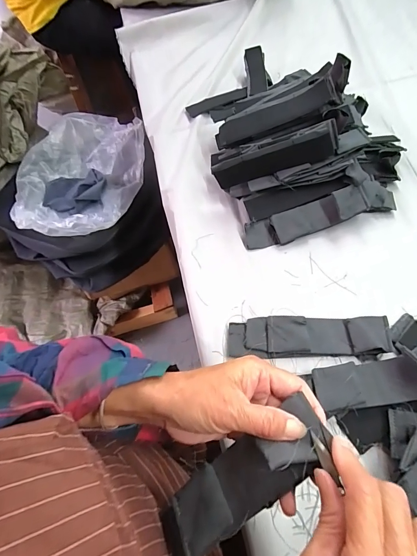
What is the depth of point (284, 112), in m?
0.49
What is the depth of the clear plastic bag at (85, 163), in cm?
89.7
